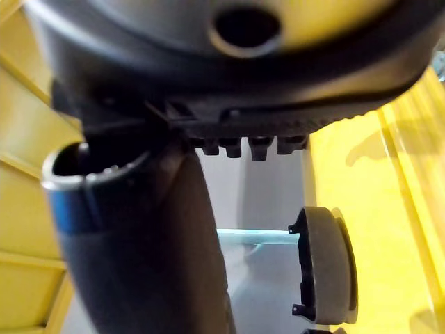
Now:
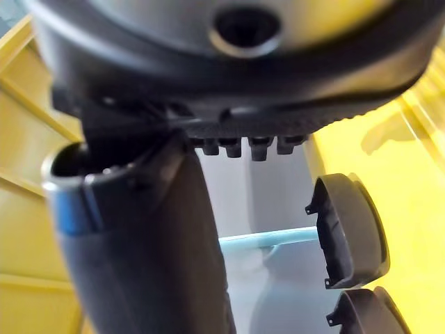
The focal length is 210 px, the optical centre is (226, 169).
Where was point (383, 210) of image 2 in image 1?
[356, 258]
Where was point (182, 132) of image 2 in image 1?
on the gripper
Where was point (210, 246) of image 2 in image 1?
on the gripper
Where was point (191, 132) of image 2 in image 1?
on the gripper
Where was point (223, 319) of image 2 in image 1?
on the gripper
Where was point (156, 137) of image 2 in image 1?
on the gripper
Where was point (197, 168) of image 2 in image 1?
on the gripper
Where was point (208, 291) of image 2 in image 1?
on the gripper
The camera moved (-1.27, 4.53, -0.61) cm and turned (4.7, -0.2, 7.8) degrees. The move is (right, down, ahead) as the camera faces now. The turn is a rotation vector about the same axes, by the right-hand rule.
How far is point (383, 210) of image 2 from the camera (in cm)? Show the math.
Same point in image 1: (356, 258)
Lens distortion: small
Without the rotation = (356, 258) rotated by (-4.7, 0.2, -7.8) degrees = (374, 260)
Disparity in y = 260 - 210 = 50 px
Pixels from centre = 260 - 169 = 91 px
Depth = (focal length * move down - pixels from centre * move ahead) / disparity = (210 * 4.53 - 91 * (-0.61)) / 50 = (951.3 - (-55.51)) / 50 = 1006.81 / 50 = 20.1 cm
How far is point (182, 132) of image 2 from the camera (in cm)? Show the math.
Same point in image 1: it moves with the camera, so can't triangulate
Depth by eye ~ 6.5 cm
